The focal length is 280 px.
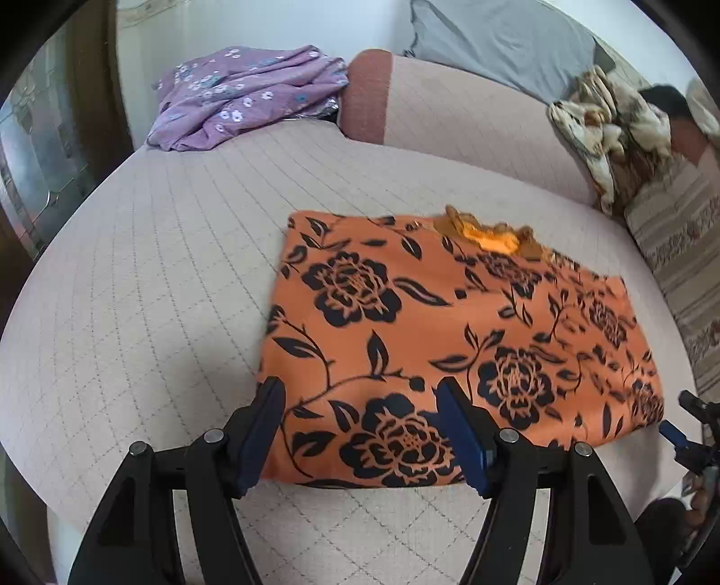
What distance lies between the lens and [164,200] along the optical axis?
30.5 cm

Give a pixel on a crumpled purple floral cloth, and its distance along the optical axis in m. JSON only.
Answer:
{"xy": [242, 95], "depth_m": 0.385}

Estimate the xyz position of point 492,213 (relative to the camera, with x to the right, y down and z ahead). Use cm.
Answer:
(20.2, -14.3, 36.8)

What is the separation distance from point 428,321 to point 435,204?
0.22 metres

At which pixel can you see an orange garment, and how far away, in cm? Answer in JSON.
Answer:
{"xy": [455, 323], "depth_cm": 20.4}

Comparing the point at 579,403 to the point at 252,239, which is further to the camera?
the point at 252,239

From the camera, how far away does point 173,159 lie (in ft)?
1.24

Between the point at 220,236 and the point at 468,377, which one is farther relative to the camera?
the point at 220,236

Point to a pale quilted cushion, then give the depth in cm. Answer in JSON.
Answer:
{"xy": [148, 287], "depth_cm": 21.8}

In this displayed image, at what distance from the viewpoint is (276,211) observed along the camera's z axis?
0.993 feet

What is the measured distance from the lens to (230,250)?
258 millimetres

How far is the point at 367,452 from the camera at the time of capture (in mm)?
147

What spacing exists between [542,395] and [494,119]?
56.7 cm

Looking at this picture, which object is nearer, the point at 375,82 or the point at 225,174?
the point at 225,174

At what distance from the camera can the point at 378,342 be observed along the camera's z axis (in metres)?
0.19

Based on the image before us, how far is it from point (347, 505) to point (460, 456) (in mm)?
105

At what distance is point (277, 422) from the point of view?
96 millimetres

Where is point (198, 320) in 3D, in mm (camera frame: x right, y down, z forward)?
(-136, 10, 206)

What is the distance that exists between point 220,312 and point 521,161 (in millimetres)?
653

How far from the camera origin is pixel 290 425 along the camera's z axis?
14.7 centimetres
